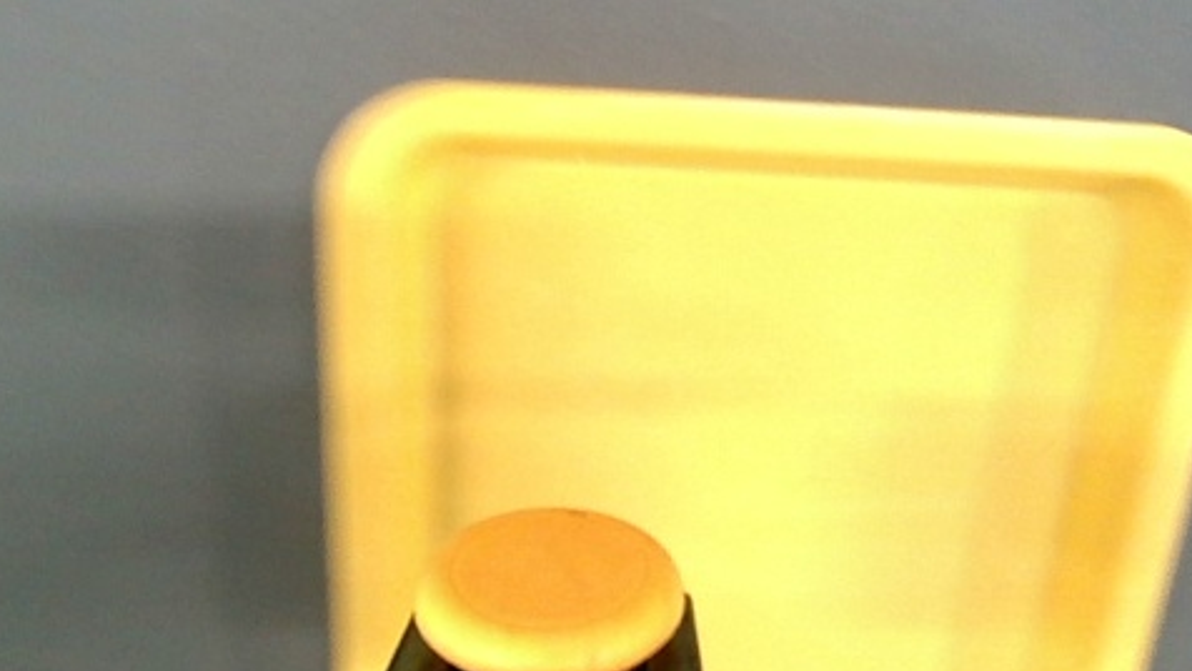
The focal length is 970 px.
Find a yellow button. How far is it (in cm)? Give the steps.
Location: (549, 599)
Edge pixels: (416, 603), (684, 603)
Size in pixels = 684 - 416 = 268 px
Real size ≈ 3.8 cm
Distance from the camera = focal length · real size / size in pixels = 970 · 3.8 / 268 = 13.8 cm
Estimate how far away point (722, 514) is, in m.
0.330
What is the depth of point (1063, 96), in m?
0.290
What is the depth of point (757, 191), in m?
0.296
